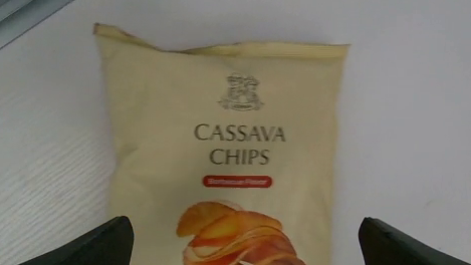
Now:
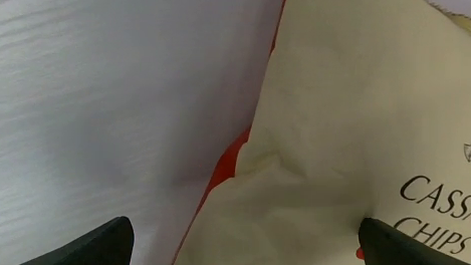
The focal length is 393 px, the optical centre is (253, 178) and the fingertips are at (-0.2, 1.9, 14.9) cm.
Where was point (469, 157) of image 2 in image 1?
[225, 106]
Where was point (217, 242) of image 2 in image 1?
[119, 201]
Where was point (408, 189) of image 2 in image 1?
[199, 134]
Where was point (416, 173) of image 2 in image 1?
[196, 124]
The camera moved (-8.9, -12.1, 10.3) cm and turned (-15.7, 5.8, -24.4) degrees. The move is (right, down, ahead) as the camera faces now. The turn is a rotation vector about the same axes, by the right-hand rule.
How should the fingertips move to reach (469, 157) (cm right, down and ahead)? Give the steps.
Match in image 1: (225, 106)
Lens distortion: small
With the camera's turn undone = (225, 106) rotated by (15.7, -5.8, 24.4) degrees = (241, -27)
Disparity in x = 241 - 469 = -228 px
Pixels from centre = 241 - 253 = -12 px
Depth = (focal length * move right - pixels from centre * move ahead) / disparity = (393 * (-8.9) - (-12) * 10.3) / (-228) = (-3497.7 - (-123.6)) / (-228) = -3374.1 / (-228) = 14.8 cm
Right of the camera = (x - centre x) * depth / focal length = (469 - 253) * 14.8 / 393 = 8.1 cm
Down from the camera = (y - centre y) * depth / focal length = (157 - 178) * 14.8 / 393 = -0.8 cm
From the fingertips = (right, down, depth) - fingertips = (8.1, -0.8, 14.8) - (-0.2, 1.9, 14.9) = (8.3, -2.7, -0.1) cm
If I closed now, would that point be between the fingertips? no
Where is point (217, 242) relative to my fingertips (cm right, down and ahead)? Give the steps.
Match in image 1: (119, 201)
Lens distortion: small
With the camera's turn undone = (119, 201) rotated by (15.7, -5.8, 24.4) degrees = (93, 22)
Disparity in y = 22 - 242 = -220 px
Pixels from centre = 22 - 178 = -156 px
Depth = (focal length * move down - pixels from centre * move ahead) / disparity = (393 * (-12.1) - (-156) * 10.3) / (-220) = (-4755.3 - (-1606.8)) / (-220) = -3148.5 / (-220) = 14.3 cm
Right of the camera = (x - centre x) * depth / focal length = (217 - 253) * 14.3 / 393 = -1.3 cm
Down from the camera = (y - centre y) * depth / focal length = (242 - 178) * 14.3 / 393 = 2.3 cm
From the fingertips = (right, down, depth) - fingertips = (-1.3, 2.3, 14.3) - (-0.2, 1.9, 14.9) = (-1.1, 0.4, -0.6) cm
If I closed now, would that point be between the fingertips? yes
